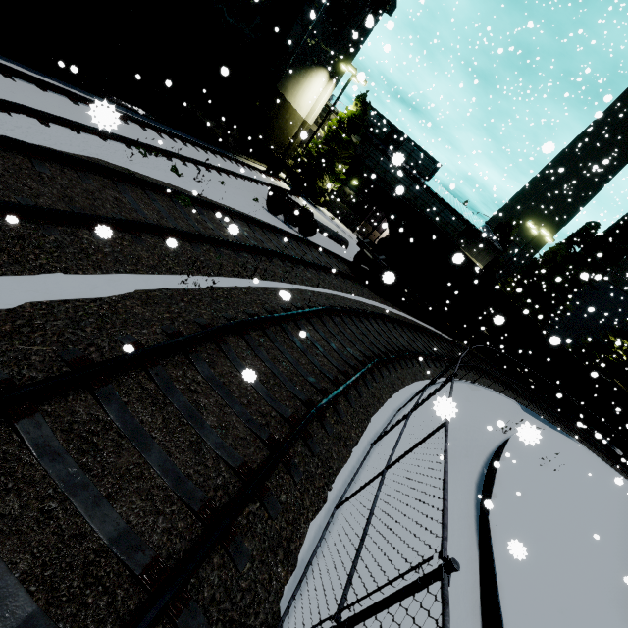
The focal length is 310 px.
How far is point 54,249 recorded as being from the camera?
4.59 metres

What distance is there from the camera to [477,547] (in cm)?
605

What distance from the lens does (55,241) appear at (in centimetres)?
469

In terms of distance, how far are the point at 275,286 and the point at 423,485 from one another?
602cm

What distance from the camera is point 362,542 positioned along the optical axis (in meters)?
2.91

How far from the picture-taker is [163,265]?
20.1 feet

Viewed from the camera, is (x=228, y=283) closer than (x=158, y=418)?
No

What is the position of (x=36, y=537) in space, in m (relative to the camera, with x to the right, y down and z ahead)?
(-2.04, 1.65, 2.31)

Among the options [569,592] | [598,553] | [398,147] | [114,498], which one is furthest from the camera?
[398,147]

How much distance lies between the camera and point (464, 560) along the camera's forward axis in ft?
17.7

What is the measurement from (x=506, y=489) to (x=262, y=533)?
7706 mm

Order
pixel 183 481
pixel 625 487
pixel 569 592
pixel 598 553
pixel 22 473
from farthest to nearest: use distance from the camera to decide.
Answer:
1. pixel 625 487
2. pixel 598 553
3. pixel 569 592
4. pixel 183 481
5. pixel 22 473

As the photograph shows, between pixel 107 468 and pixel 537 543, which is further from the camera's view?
pixel 537 543

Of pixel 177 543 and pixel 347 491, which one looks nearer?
pixel 177 543

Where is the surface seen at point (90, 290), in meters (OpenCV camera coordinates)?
(-3.23, -0.33, 4.54)

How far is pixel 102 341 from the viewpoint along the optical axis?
12.7 feet

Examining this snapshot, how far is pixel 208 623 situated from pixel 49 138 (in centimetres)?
910

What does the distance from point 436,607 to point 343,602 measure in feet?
9.57

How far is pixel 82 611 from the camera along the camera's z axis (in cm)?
218

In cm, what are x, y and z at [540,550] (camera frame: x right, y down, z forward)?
(495, 519, 687)

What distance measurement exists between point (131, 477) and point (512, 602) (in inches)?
242

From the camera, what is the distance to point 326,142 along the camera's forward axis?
2672 cm

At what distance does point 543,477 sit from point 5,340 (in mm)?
14617
